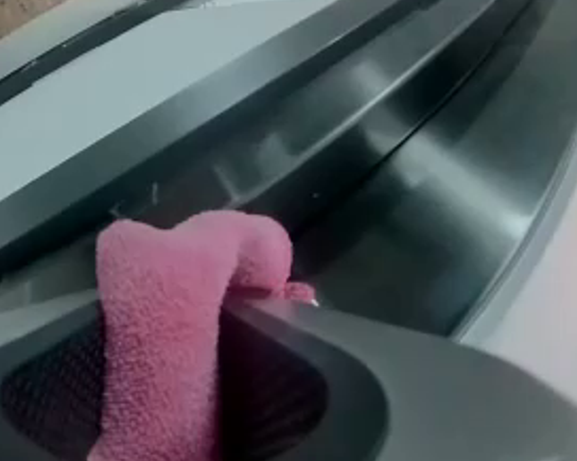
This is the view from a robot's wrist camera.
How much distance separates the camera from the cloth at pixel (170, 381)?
3.4 inches
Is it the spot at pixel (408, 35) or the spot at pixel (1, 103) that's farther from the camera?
The spot at pixel (1, 103)
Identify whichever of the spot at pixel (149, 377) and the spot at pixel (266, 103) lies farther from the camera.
The spot at pixel (266, 103)
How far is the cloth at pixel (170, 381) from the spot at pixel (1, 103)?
70.7 inches
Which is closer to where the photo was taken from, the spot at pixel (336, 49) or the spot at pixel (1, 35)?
The spot at pixel (336, 49)
